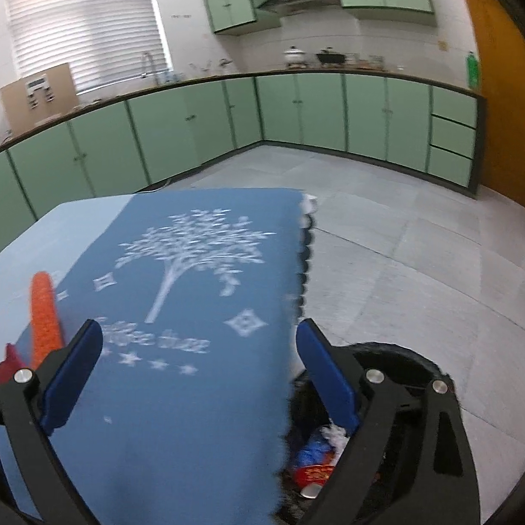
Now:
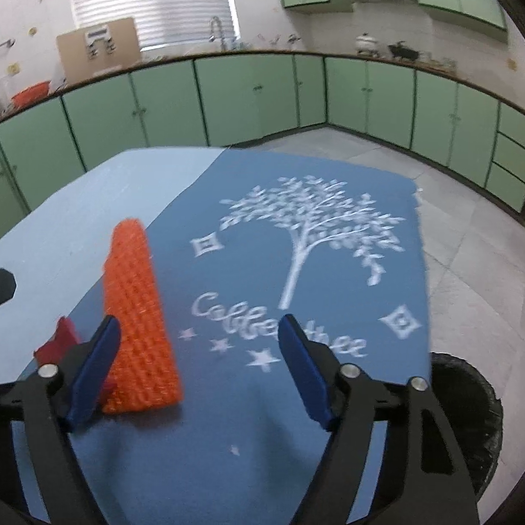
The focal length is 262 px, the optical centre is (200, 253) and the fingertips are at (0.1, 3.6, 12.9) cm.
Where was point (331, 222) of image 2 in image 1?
[203, 249]
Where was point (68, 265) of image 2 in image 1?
[11, 308]
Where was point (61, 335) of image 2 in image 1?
[9, 356]
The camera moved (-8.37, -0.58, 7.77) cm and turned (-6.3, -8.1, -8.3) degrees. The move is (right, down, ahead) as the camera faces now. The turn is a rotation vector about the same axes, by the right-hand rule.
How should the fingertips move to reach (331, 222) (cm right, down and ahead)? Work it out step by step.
Same point in image 1: (203, 249)
Lens distortion: too large to triangulate
Depth by eye ≈ 24.7 cm
Right of the camera ≈ 13.7 cm
Down from the camera ≈ -3.2 cm
From the fingertips = (right, down, depth) - fingertips = (13.7, -3.2, 24.7) - (0.1, 3.6, 12.9) = (13.6, -6.8, 11.8) cm
Between the fingers? no
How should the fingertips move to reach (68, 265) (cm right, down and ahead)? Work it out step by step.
Same point in image 1: (11, 308)
Lens distortion: too large to triangulate
Depth by eye ≈ 27.1 cm
Right of the camera ≈ -15.1 cm
Down from the camera ≈ 1.4 cm
From the fingertips = (right, down, depth) - fingertips = (-15.1, 1.4, 27.1) - (0.1, 3.6, 12.9) = (-15.2, -2.2, 14.2) cm
Between the fingers? no
